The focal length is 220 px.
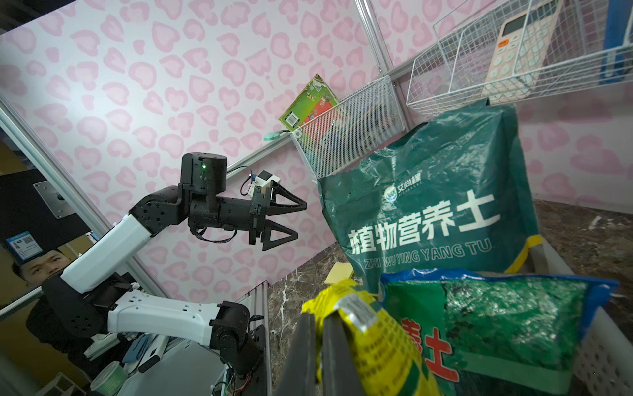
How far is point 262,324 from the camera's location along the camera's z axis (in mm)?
613

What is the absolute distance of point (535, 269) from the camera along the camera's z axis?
20.1cm

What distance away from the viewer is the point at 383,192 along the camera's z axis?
29.2 centimetres

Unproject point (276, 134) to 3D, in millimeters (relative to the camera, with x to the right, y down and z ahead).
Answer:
(-107, -172, 631)

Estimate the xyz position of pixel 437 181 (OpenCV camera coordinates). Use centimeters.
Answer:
(12.6, -1.7, 22.7)

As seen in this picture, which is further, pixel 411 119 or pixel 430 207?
pixel 411 119

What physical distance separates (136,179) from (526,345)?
884mm

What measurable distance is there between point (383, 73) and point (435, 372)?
816 millimetres

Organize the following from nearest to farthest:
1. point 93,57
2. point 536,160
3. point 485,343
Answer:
point 485,343
point 536,160
point 93,57

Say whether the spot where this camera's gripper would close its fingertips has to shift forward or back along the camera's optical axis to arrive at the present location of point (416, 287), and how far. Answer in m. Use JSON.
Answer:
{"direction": "forward", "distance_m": 0.110}

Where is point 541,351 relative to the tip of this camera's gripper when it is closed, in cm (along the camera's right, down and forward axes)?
(14.2, 3.9, 4.4)

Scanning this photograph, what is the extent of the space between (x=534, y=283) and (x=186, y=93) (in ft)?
2.72

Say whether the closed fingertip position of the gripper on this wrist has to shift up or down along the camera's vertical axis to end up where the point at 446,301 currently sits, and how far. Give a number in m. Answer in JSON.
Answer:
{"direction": "down", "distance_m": 0.029}

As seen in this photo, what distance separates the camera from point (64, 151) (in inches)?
24.69

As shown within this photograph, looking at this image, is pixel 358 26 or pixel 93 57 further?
pixel 358 26

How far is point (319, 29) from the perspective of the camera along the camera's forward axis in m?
0.73

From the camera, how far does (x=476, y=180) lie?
19.7cm

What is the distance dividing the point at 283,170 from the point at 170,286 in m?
0.54

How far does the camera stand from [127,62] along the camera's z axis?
2.051ft

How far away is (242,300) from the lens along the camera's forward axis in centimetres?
80.0

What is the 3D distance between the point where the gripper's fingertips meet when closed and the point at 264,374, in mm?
506

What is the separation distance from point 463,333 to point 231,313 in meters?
0.45

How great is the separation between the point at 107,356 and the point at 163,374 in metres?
0.74

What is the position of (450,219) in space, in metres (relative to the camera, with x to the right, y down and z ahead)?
(0.131, 0.018, 0.212)

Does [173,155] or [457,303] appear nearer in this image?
[457,303]

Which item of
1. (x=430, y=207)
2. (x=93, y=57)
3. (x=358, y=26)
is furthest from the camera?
(x=358, y=26)

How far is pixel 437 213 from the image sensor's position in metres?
0.22
